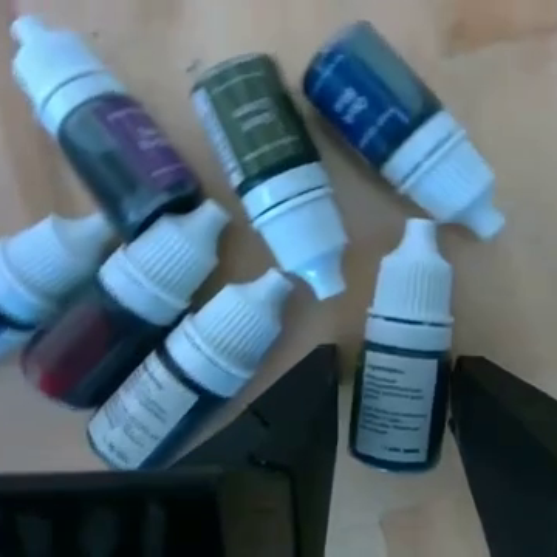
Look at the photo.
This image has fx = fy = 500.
Suppose the food coloring bottle at x=200, y=369 and the blue-labelled bottle at x=369, y=93 swapped spots. In the image, which side of the food coloring bottle at x=200, y=369 would the blue-labelled bottle at x=369, y=93 then be on: left or right? Return JSON. Answer: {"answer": "left"}
Would the blue-labelled bottle at x=369, y=93 be in the half of this photo touching the neighbouring image if the neighbour went on the left? Return JSON. Answer: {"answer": "no"}
